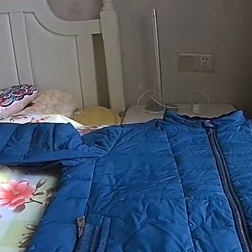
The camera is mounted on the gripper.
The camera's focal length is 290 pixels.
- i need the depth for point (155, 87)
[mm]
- About 1386 mm.
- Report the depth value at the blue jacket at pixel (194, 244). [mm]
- About 294 mm.
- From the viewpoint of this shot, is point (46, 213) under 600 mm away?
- Yes.
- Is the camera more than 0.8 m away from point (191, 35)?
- Yes.
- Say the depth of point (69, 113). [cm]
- About 124.3 cm.
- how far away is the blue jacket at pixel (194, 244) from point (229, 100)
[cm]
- About 119.2 cm.
